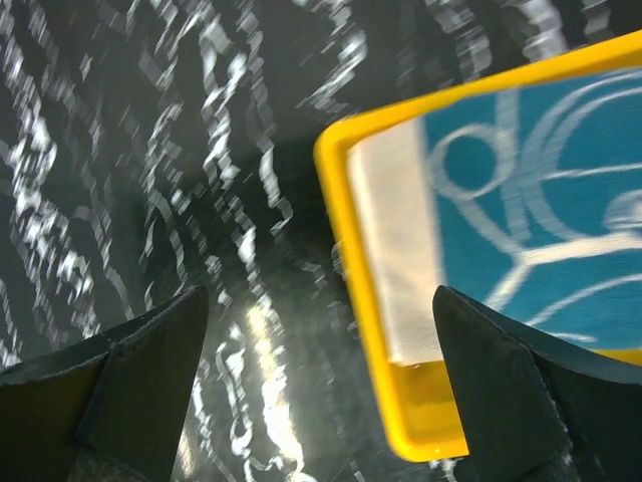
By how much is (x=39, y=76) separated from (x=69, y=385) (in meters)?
0.456

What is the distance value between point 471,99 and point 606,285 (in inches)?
5.77

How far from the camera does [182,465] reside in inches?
14.86

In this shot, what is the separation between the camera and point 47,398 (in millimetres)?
63

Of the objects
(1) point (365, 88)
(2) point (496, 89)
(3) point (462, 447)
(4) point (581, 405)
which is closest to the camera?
(4) point (581, 405)

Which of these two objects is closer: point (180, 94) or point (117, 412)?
point (117, 412)

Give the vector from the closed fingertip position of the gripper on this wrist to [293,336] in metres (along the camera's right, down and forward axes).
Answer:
(-0.027, 0.063, 0.205)

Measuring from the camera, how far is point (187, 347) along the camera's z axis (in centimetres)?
12.6

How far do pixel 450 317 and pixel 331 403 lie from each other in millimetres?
249

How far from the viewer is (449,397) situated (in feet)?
1.039

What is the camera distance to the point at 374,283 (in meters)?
0.289

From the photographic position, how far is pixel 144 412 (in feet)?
0.319

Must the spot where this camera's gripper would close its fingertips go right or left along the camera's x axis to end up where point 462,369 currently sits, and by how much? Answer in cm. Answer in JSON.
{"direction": "right", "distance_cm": 4.4}

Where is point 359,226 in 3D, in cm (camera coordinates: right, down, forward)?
(2.5, -1.4, 28.6)

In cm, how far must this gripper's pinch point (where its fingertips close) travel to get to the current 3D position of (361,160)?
15.3

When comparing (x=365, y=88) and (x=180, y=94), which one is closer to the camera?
(x=365, y=88)

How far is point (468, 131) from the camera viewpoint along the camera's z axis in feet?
0.815

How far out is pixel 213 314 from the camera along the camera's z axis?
368mm

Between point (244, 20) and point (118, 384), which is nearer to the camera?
point (118, 384)

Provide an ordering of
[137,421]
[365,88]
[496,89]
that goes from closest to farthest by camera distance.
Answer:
[137,421] < [496,89] < [365,88]

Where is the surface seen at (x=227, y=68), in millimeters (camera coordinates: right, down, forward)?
(-90, -163, 361)

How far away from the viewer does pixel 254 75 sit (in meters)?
0.356

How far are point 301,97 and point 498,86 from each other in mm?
166

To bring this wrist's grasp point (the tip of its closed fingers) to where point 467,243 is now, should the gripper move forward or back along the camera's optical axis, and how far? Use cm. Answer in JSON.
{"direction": "forward", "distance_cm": 11.5}

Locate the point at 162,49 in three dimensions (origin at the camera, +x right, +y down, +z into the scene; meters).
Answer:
(-0.156, -0.187, 0.372)

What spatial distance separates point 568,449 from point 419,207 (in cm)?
21.0

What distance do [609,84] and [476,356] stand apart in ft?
0.711
